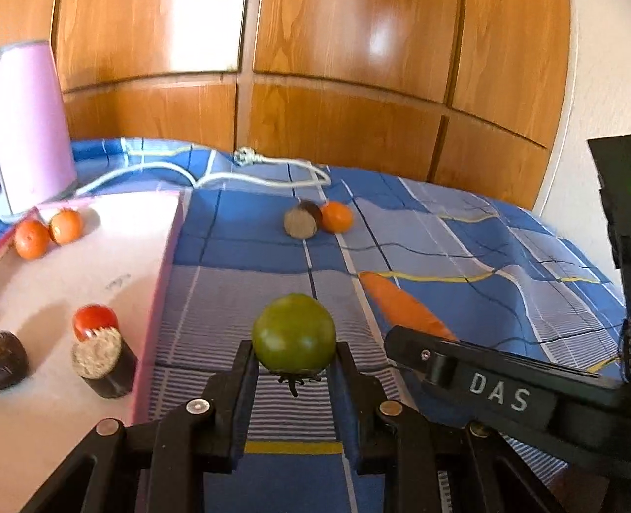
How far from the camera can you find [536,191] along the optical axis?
0.661 meters

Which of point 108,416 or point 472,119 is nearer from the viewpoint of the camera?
point 108,416

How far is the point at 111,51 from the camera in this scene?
34.8cm

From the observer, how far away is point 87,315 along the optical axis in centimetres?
13.5

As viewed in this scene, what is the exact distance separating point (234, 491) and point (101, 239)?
0.256 meters

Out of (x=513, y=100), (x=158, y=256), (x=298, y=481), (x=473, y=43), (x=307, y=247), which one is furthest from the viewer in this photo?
(x=513, y=100)

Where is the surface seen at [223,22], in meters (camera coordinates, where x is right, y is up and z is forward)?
(-0.142, 0.391, 0.375)

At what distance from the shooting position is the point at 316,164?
54.2 cm

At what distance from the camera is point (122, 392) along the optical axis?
0.119 m

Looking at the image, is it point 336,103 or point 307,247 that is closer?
point 307,247

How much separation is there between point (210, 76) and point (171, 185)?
0.238 m

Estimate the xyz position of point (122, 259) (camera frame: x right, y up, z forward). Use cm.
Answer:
(-16.5, -0.1, 22.1)

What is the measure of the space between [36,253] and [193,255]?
16.1cm

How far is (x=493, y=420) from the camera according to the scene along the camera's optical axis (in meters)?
0.061

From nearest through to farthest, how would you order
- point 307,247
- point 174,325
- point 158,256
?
point 174,325
point 158,256
point 307,247

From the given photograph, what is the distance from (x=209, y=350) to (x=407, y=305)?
124mm

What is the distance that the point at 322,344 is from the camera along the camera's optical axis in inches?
4.07

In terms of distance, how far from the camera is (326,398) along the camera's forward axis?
15.4cm

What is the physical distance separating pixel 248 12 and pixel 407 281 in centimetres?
48.3

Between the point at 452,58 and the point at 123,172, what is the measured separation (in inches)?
24.79

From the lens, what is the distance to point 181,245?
0.264 meters

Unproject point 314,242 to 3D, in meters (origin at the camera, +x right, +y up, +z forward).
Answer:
(-0.001, 0.015, 0.310)

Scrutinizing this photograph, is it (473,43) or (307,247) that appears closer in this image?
(307,247)
